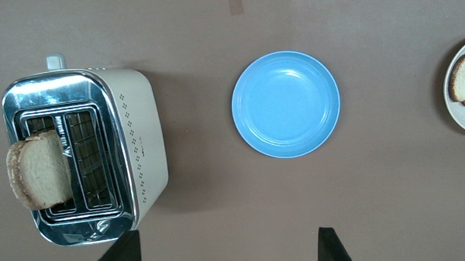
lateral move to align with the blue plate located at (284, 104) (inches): right by 2.9
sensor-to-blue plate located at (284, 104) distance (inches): 22.3
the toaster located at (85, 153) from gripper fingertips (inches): 13.3
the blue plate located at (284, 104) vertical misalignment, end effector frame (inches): up by 2.4
